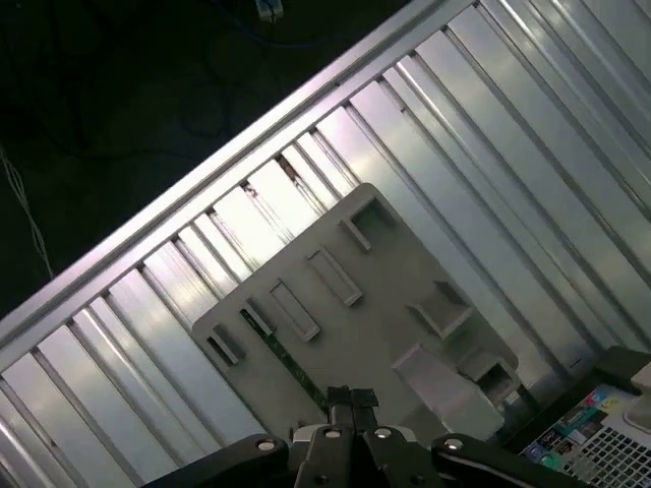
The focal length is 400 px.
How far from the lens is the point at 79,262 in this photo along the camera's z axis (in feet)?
1.17

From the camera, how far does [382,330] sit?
354 millimetres

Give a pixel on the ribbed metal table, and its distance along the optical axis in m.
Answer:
(477, 113), 0.373 m

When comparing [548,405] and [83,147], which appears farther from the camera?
[83,147]

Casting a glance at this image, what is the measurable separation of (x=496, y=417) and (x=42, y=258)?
50.62 inches

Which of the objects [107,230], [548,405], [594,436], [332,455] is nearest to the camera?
[332,455]

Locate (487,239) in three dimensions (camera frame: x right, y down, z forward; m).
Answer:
(0.150, -0.010, 0.367)

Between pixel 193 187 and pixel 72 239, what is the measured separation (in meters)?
0.98

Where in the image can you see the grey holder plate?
(388,273)

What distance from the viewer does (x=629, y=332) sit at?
1.198 ft

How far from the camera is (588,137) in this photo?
1.222 ft

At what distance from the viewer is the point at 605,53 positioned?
374 mm

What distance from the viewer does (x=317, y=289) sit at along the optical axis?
353 mm

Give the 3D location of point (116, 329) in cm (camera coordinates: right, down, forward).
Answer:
(-18.6, 7.2, 35.9)

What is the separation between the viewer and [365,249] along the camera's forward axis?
0.35m

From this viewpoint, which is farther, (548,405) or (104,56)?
(104,56)

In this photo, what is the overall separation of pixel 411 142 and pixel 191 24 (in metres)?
1.08

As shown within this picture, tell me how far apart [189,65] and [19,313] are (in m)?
1.01

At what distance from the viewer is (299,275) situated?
1.157 feet
